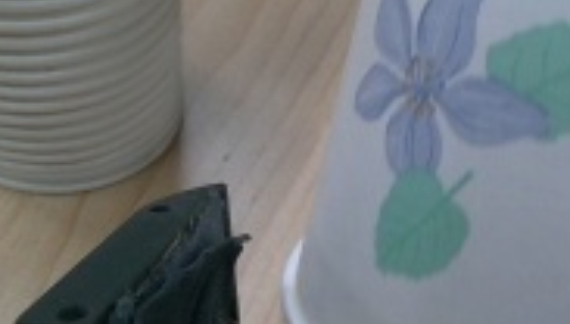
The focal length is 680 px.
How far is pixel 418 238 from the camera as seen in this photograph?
80 millimetres

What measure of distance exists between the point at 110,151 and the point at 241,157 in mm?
42

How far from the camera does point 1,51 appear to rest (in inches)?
6.64

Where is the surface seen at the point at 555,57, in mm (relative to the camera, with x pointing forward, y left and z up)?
(67, -28, 11)

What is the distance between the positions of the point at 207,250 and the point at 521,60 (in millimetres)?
48

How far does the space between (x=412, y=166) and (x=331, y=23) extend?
0.655 feet

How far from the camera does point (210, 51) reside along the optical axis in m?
0.254

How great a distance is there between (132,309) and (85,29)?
10.7 centimetres

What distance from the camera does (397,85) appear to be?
0.257 ft

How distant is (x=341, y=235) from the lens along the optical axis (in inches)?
3.67

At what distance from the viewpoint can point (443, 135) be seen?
7.5cm

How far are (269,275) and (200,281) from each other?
0.116 m

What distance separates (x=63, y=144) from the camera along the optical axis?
0.198m

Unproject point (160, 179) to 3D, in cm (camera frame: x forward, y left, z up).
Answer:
(22.1, 3.7, -0.6)

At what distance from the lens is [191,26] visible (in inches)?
10.23

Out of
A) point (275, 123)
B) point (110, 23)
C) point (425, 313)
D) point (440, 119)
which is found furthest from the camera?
point (275, 123)

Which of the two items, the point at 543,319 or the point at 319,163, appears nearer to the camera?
the point at 543,319

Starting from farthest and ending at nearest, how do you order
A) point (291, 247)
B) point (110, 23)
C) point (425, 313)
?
point (291, 247) > point (110, 23) > point (425, 313)

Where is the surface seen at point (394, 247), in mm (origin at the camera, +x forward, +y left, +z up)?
(89, -14, -11)

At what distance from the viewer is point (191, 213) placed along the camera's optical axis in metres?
0.094

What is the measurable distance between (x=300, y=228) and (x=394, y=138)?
0.453 feet

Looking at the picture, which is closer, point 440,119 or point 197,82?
point 440,119

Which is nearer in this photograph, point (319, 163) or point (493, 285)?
point (493, 285)
